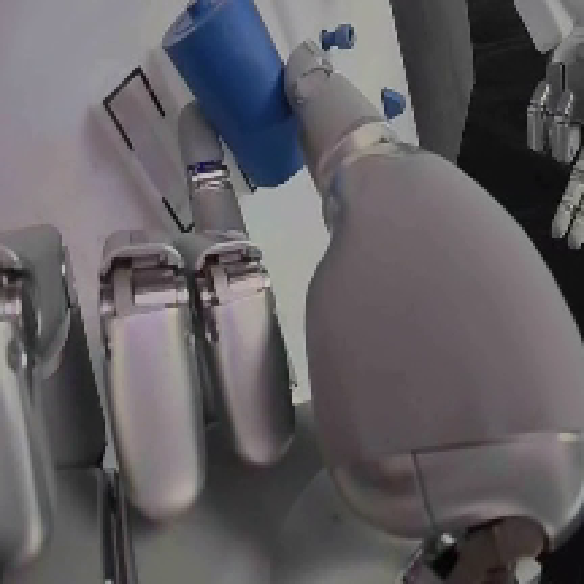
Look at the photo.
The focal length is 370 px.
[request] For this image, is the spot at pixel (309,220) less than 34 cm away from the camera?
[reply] Yes
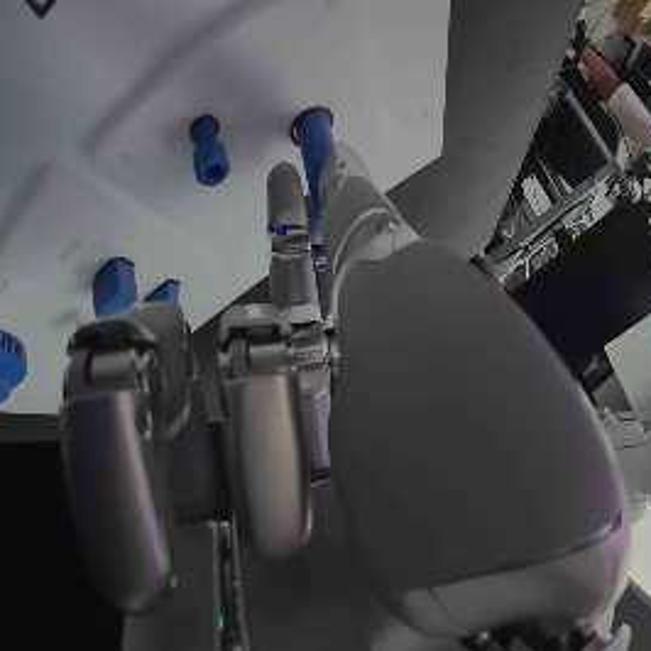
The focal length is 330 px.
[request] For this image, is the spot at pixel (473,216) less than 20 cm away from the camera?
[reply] No
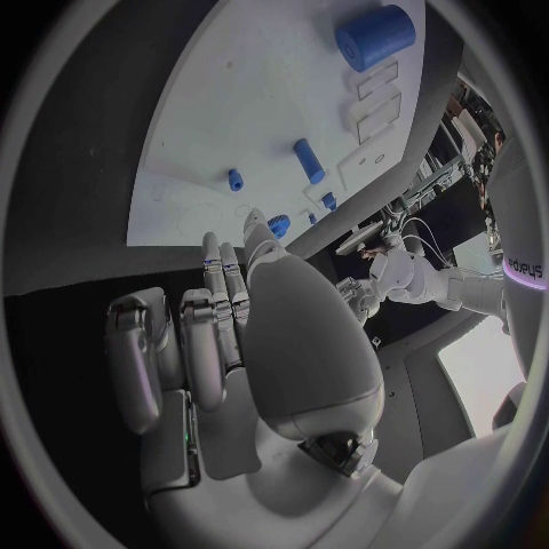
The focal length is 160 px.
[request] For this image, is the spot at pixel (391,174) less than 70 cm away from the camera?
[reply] Yes
